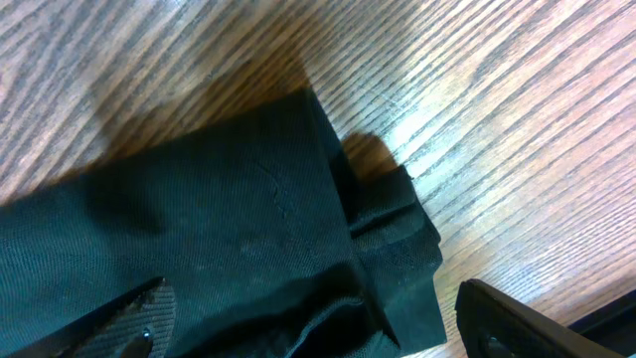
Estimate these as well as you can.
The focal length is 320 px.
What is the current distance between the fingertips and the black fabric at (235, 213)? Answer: 3.7 centimetres.
